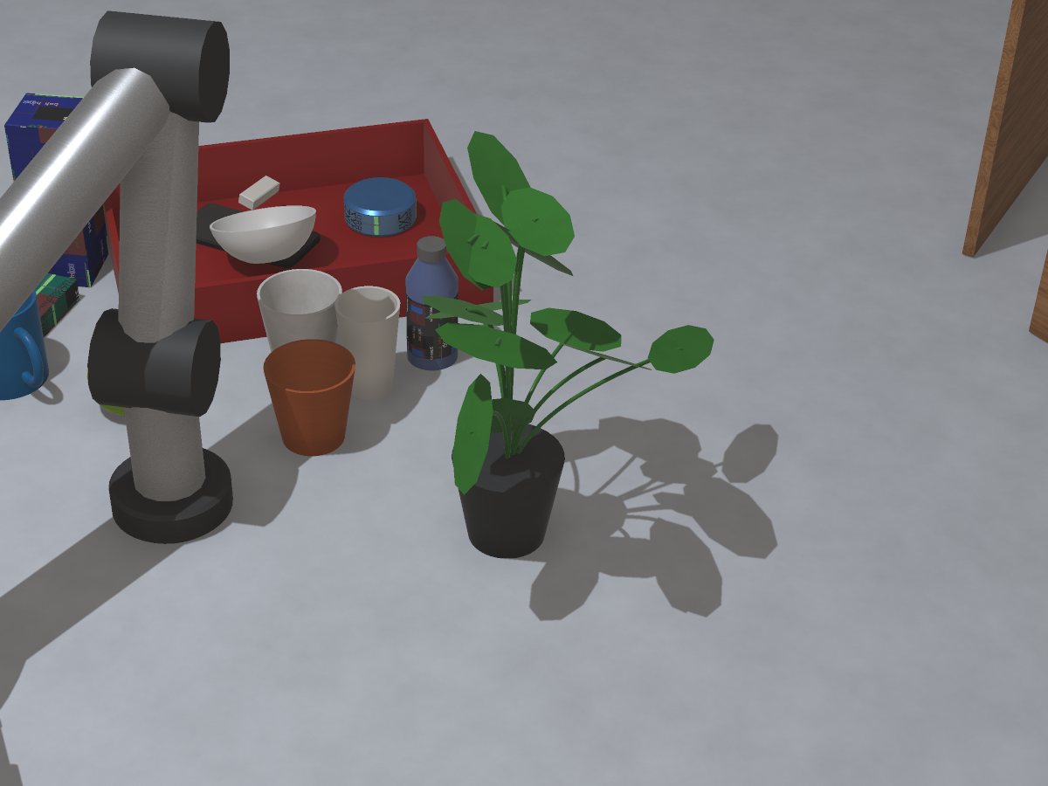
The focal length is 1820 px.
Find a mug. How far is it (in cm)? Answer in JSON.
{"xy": [23, 353], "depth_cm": 185.0}
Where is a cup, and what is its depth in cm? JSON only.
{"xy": [369, 337], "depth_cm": 182.9}
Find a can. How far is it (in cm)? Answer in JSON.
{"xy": [380, 207], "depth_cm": 211.9}
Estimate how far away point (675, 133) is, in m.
2.356
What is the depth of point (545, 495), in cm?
165.2
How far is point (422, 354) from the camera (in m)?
1.919
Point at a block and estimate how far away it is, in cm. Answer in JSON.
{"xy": [258, 192], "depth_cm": 210.5}
